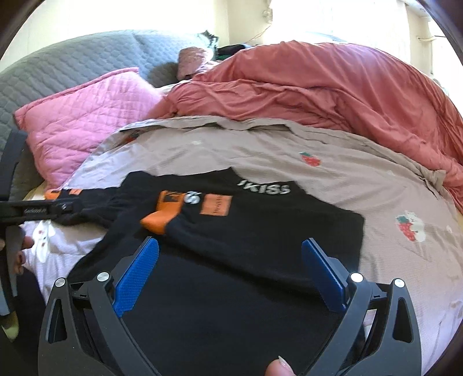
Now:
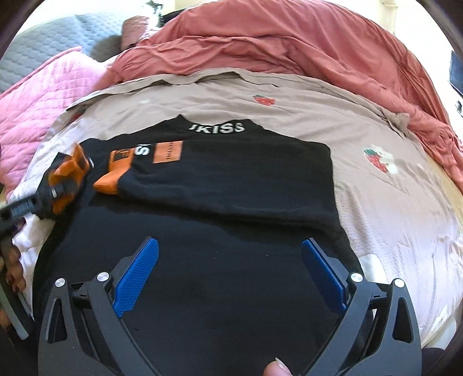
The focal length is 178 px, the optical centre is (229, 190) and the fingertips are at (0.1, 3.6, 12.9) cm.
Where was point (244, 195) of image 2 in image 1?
[277, 261]
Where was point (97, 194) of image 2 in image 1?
[142, 229]
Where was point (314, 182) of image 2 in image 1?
[341, 253]
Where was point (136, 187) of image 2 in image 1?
[181, 235]
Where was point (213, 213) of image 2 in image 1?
[247, 273]
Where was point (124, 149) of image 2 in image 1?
[174, 193]
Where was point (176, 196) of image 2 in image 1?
[217, 252]
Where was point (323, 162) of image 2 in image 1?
[354, 233]
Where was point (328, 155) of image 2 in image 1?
[361, 226]
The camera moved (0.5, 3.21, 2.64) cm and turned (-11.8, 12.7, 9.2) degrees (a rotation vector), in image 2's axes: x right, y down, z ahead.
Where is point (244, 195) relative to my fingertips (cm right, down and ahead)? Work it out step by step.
In image 1: (277, 261)
Lens distortion: too large to triangulate
Depth by eye ≈ 20.0 cm
Right of the camera = (x - centre x) * depth / focal length = (244 - 229) * 20.0 / 178 = 1.7 cm
Down from the camera = (y - centre y) * depth / focal length = (195 - 190) * 20.0 / 178 = 0.6 cm
Offset = (right, down, depth) - fingertips = (1.7, 0.6, 20.0) - (0.1, 3.6, 12.9) = (1.6, -3.0, 7.1) cm
Would closing now pinch that exact spot? no
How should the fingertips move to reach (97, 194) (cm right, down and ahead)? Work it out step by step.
In image 1: (142, 229)
Lens distortion: too large to triangulate
Depth by eye ≈ 20.2 cm
Right of the camera ≈ -18.9 cm
Down from the camera ≈ 0.6 cm
Offset = (right, down, depth) - fingertips = (-18.9, 0.6, 20.2) - (0.1, 3.6, 12.9) = (-19.0, -3.0, 7.3) cm
Would closing now pinch that exact spot? no
